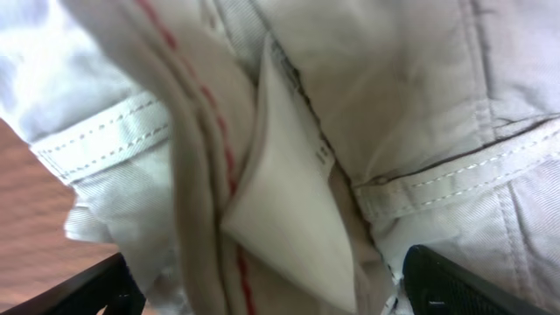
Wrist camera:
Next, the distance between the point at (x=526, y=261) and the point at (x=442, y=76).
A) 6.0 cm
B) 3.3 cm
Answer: A)
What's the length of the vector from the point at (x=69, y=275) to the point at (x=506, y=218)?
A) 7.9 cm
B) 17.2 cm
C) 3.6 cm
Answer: B)
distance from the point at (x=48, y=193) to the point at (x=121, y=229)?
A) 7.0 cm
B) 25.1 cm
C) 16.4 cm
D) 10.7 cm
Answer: A)
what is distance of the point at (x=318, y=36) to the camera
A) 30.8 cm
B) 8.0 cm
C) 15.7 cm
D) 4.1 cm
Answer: B)
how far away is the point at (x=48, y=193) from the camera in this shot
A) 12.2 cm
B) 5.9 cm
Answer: A)
